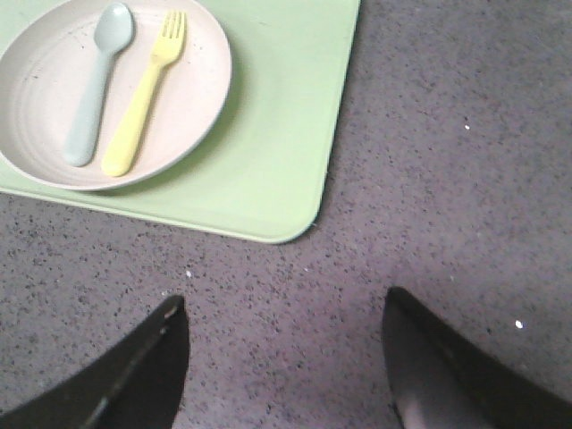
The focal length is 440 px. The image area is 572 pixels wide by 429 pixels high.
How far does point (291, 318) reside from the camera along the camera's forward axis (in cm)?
29.3

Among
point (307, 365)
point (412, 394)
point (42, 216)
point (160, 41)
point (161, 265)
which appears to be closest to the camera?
point (412, 394)

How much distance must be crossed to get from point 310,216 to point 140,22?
24.6cm

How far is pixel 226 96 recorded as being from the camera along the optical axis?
1.086 ft

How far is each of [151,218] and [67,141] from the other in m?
0.10

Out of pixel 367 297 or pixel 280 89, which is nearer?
pixel 367 297

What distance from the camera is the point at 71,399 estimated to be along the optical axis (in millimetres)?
69

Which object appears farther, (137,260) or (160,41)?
(160,41)

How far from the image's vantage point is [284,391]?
0.28 meters

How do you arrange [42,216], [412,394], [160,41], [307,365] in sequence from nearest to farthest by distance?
[412,394] → [307,365] → [42,216] → [160,41]

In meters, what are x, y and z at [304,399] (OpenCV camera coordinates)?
(0.013, 0.121, 0.273)

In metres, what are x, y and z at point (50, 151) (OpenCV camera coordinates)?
(-0.183, -0.041, 0.349)

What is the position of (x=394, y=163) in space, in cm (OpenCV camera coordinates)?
(8.4, -3.1, 33.4)

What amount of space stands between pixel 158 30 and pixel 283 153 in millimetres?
170

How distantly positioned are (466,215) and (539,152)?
3.06 inches

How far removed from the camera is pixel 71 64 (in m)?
0.39

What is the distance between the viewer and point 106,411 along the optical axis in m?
0.07

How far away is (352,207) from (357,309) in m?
0.07

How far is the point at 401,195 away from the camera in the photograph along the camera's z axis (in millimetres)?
323

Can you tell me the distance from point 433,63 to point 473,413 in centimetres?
35.2

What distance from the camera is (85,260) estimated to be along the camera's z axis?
32.0 centimetres

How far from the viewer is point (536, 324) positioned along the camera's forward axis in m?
0.28

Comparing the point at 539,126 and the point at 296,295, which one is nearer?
the point at 296,295
